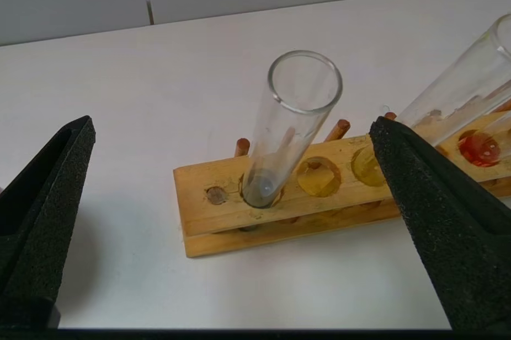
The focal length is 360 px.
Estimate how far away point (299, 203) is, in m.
0.18
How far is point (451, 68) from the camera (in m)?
0.11
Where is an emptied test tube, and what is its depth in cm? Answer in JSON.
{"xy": [500, 49], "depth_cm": 9.2}
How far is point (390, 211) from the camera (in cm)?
25.3
